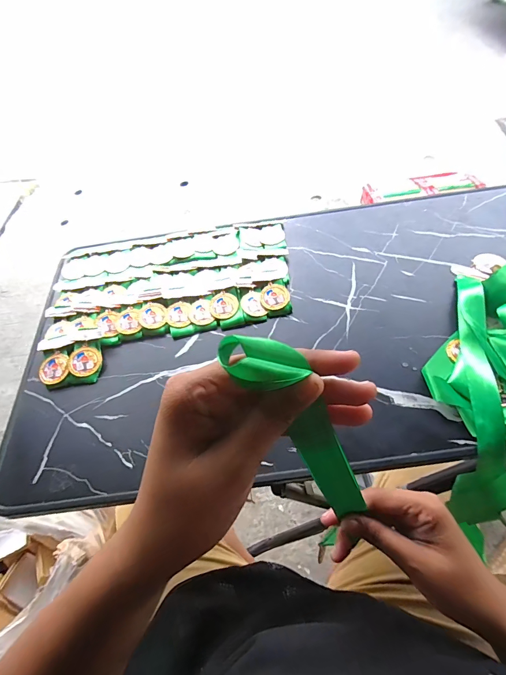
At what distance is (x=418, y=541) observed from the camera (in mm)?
263

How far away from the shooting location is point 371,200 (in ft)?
3.583

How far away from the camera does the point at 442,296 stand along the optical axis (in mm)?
444

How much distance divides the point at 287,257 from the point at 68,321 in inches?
12.15

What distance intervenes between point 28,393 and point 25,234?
1.828m

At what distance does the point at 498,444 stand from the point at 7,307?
1695 mm

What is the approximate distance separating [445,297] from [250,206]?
1.634 m

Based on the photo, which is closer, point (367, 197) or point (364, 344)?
point (364, 344)

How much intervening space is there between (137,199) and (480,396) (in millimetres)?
2015

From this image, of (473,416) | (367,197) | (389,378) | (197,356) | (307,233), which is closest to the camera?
(473,416)

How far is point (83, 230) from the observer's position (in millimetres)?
1837

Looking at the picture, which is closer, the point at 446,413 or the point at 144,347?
the point at 446,413

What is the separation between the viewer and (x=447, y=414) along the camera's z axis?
1.165 ft

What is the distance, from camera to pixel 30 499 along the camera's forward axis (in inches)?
13.62

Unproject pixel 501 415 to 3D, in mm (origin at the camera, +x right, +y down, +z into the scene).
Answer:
(238, 74, 336)

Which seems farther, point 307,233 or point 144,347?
point 307,233

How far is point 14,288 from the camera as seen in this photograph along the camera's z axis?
59.93 inches

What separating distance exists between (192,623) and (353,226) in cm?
54.0

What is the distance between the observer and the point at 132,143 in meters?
2.270

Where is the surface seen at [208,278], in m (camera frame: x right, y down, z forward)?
(-0.061, -0.081, 0.481)

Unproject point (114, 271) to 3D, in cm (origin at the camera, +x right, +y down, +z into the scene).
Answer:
(-20.3, -9.6, 51.5)

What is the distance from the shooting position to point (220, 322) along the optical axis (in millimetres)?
444

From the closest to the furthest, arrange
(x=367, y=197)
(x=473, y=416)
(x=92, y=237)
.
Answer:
(x=473, y=416) < (x=367, y=197) < (x=92, y=237)
